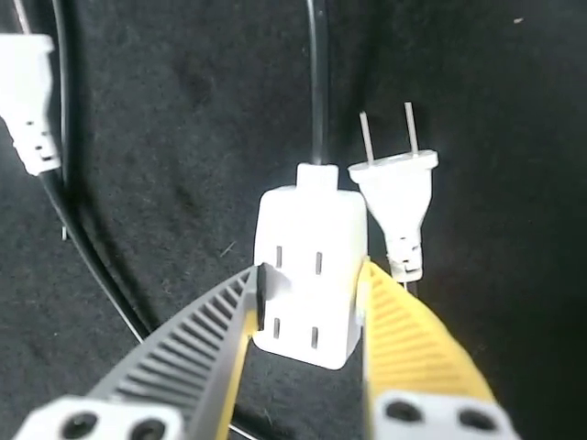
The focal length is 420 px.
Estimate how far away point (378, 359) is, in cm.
8.8
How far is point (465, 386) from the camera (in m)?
0.081
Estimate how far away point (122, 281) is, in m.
0.142
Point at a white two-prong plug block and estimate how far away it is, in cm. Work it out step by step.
Pixel: (310, 237)
Edges: (302, 360), (316, 165)
Size in pixels = √((316 - 302)² + (360 - 165)²) = 196 px
Physical size ≈ 5.5 cm
Depth = focal length × physical size / size in pixels = 420 × 5.5 / 196 = 11.8 cm
